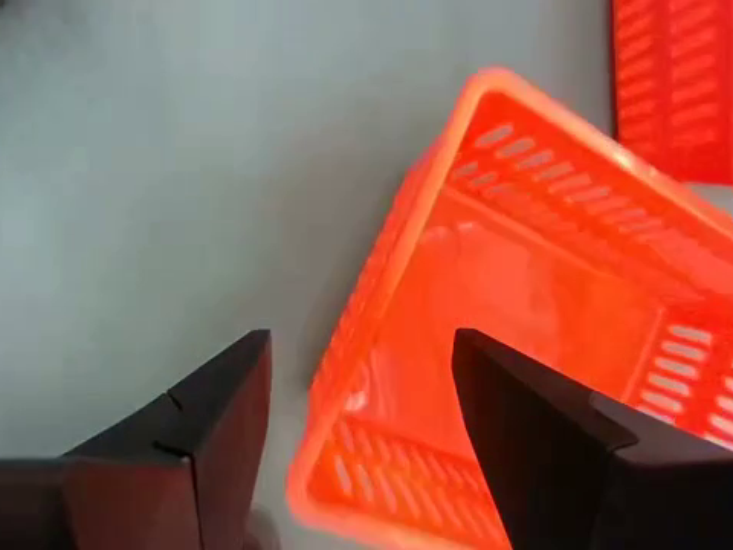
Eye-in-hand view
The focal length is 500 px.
The estimated depth of the orange basket at pixel (x=561, y=323) from the camera is 7.8 inches.
Out of the surface at (x=373, y=57) and the surface at (x=61, y=176), closest to the camera is the surface at (x=61, y=176).
Along the camera's viewing axis, the surface at (x=185, y=391) is 2.9 inches out.
Measured from the camera, the surface at (x=223, y=387) is 3.0 inches away.
Relative to the camera, the surface at (x=275, y=283) sits at a depth of 6.4 inches.
Relative to the camera, the surface at (x=324, y=294) sits at a depth of 6.7 inches.
